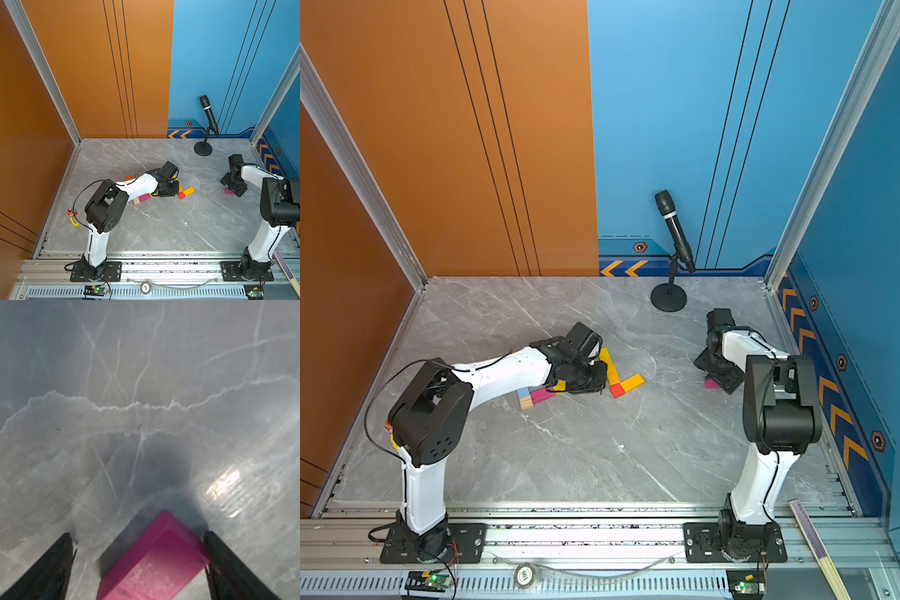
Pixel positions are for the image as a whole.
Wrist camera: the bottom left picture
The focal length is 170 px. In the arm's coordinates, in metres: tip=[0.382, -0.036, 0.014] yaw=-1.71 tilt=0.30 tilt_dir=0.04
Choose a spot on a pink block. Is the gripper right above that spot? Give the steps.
Pink block: pixel (153, 565)
Where the gripper would land: (140, 542)
Gap right in the picture ≈ 0.008 m
Gap up in the picture ≈ -0.006 m
Picture right, in the arm's axes = (cos(yaw), sin(yaw)) = (cos(-1.71), sin(-1.71)) = (-0.139, -0.990)
Picture up, in the arm's axes = (-sin(yaw), cos(yaw)) = (0.990, -0.139)
Move = gap right × picture right + gap up × picture up = 0.008 × (-0.139, -0.990) + (-0.006) × (0.990, -0.139) = (-0.007, -0.007) m
Target = tip + move = (0.382, -0.036) + (-0.007, -0.007) = (0.375, -0.043) m
Length of the move = √((-0.007)² + (-0.007)²) = 0.010 m
Lined up (within 0.02 m)? 0.010 < 0.02, so yes
